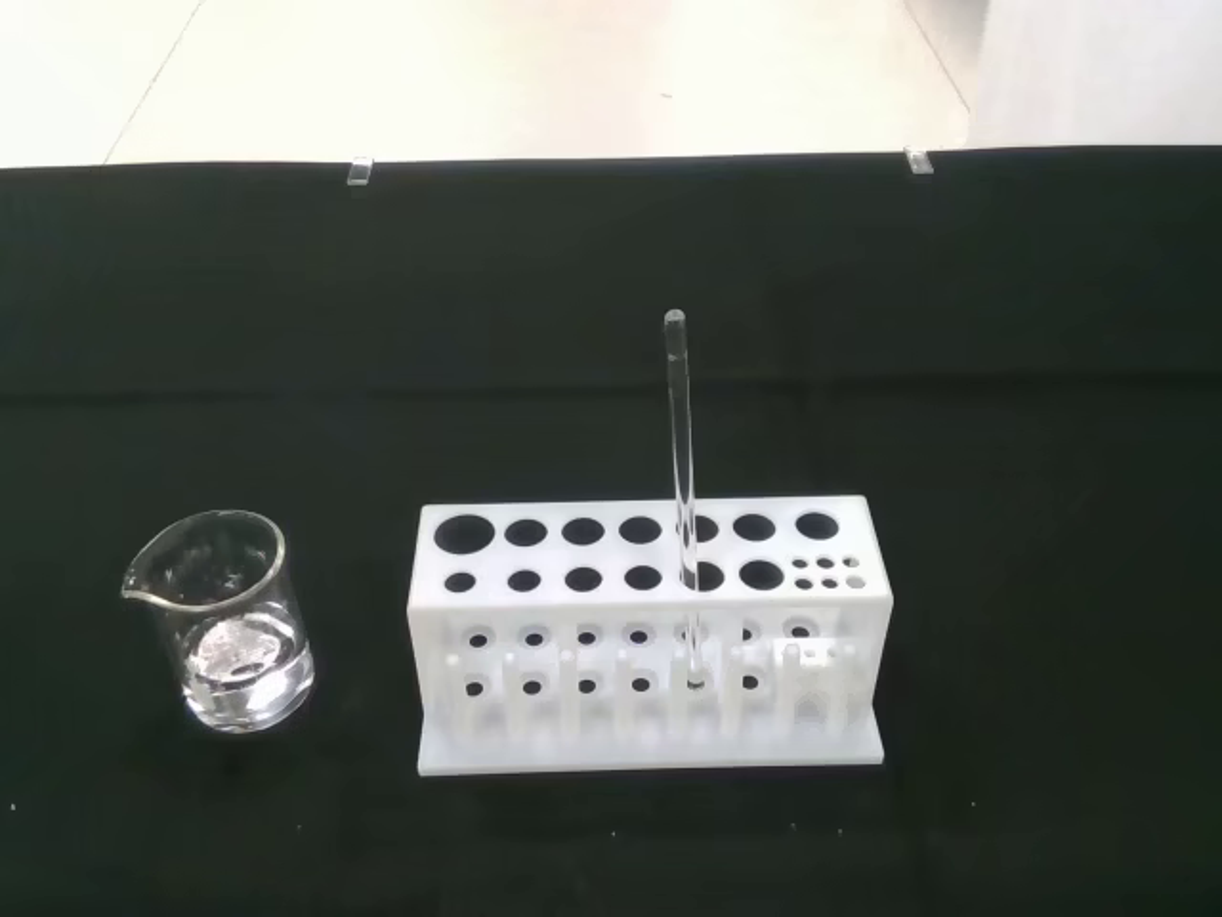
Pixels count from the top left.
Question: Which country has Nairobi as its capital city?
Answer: Kenya

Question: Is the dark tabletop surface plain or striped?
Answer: Plain

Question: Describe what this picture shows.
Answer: A glass beaker with clear liquid stands to the left of a white rack with many holes, which holds an upright clear glass rod, all on a black surface.

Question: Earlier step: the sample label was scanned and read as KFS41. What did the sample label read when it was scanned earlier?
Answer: KFS41

Question: Need to know how long the rack @ [650, 669] is before moving on. Answer in centimetres. Answer in JSON.
Answer: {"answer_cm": 22.7}

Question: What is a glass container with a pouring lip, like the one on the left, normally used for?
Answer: Holding and pouring liquids

Question: need width of the rack @ [650, 669]
Answer in centimetres. Answer in JSON.
Answer: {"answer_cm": 13.2}

